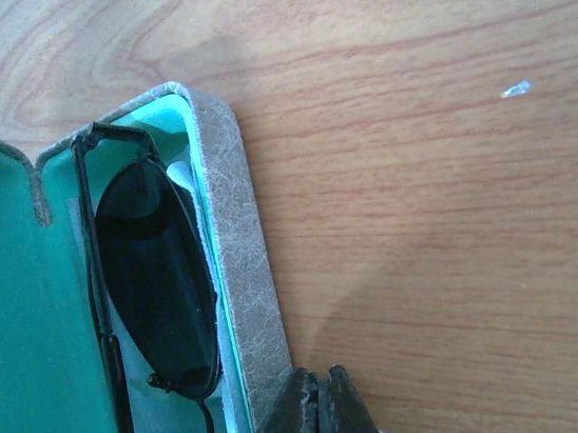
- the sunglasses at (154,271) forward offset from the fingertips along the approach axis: 0.01m
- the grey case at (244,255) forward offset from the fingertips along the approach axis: 0.01m
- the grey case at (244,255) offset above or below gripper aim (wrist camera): Up by 0.03m
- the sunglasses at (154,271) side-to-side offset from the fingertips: Left by 0.04m
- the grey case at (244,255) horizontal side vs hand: Left
